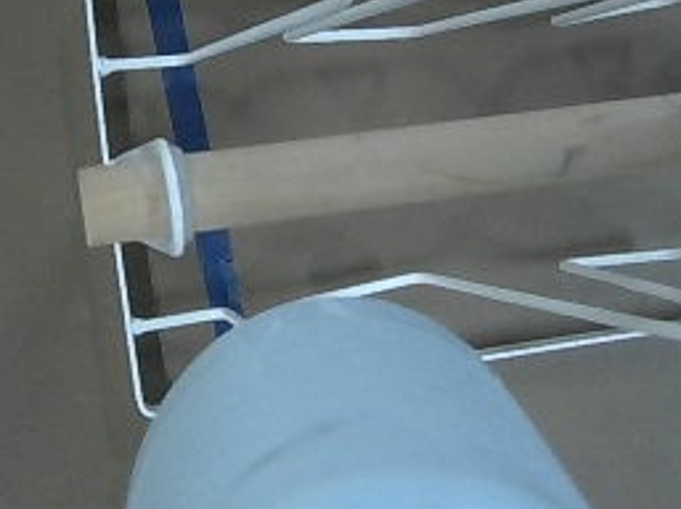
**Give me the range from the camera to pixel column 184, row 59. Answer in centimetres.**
Approximately 37.1cm

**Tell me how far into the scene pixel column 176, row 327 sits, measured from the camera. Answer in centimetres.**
Approximately 37.5cm

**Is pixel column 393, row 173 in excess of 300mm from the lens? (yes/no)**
No

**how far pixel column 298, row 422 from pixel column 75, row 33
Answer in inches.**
Approximately 9.9in

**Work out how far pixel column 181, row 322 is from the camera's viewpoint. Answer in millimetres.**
Approximately 372mm

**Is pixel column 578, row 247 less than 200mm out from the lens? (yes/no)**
No

